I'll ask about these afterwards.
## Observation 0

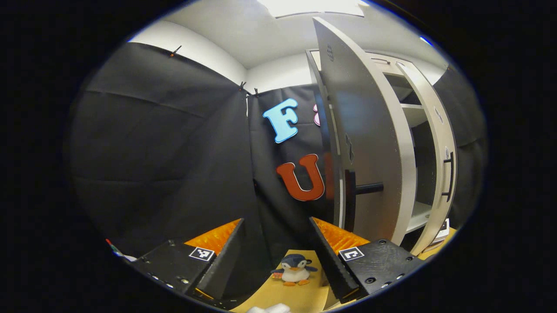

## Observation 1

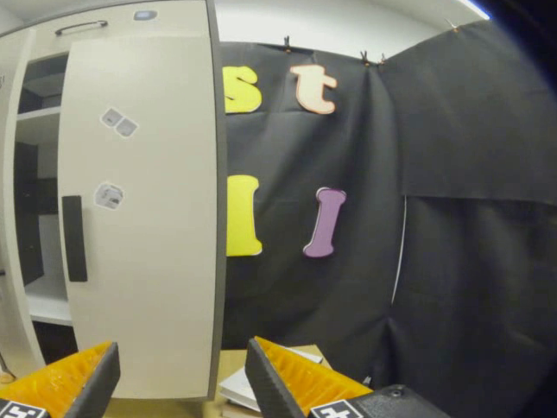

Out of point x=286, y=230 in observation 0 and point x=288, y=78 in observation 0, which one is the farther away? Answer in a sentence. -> Comparing how far point x=286, y=230 in observation 0 and point x=288, y=78 in observation 0 are from the camera, the farther is point x=288, y=78 in observation 0.
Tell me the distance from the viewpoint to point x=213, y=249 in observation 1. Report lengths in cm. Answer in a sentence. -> The distance between the lens and point x=213, y=249 in observation 1 is 39.9 centimeters.
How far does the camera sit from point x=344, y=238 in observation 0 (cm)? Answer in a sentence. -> Point x=344, y=238 in observation 0 has a depth from the camera of 8.8 centimeters.
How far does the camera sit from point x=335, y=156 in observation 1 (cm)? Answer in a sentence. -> Relative to the camera, point x=335, y=156 in observation 1 sits at a depth of 101.7 centimeters.
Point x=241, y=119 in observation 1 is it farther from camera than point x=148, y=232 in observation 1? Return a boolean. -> True
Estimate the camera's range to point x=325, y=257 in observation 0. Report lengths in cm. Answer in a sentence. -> The image puts point x=325, y=257 in observation 0 at a depth of 7.5 centimeters.
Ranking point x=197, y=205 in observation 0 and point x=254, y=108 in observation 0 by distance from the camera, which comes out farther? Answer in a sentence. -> Of the pair point x=197, y=205 in observation 0 and point x=254, y=108 in observation 0, the one farther out is point x=254, y=108 in observation 0.
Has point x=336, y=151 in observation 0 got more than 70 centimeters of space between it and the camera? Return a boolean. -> False
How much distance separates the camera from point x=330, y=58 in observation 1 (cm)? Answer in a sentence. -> From where the picture was taken, point x=330, y=58 in observation 1 is about 102.4 centimeters away.
